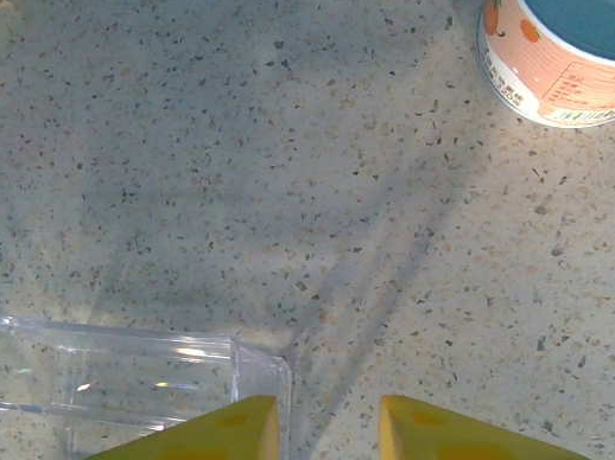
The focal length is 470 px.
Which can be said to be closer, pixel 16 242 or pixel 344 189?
pixel 344 189

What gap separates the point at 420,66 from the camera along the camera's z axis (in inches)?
7.58

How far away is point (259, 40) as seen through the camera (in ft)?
0.683

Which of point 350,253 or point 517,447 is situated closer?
point 517,447

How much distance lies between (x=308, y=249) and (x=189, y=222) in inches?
2.20

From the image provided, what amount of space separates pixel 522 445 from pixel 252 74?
183 mm

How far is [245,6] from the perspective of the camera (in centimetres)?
21.1

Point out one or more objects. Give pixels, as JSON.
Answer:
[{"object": "clear plastic box", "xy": [94, 391]}]

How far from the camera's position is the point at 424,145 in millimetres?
190

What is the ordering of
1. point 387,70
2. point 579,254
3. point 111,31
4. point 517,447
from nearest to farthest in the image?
point 517,447, point 579,254, point 387,70, point 111,31

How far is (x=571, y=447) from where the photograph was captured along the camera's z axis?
0.563 feet

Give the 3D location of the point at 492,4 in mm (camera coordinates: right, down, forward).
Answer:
(61, -75, 154)

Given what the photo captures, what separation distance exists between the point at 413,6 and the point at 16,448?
0.274 m

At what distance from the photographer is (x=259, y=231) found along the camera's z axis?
203mm

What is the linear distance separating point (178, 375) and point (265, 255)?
0.221 ft

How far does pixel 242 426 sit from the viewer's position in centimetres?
7.5

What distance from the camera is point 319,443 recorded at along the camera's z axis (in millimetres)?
192

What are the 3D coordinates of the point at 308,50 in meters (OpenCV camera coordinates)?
(0.000, -0.078, 0.203)
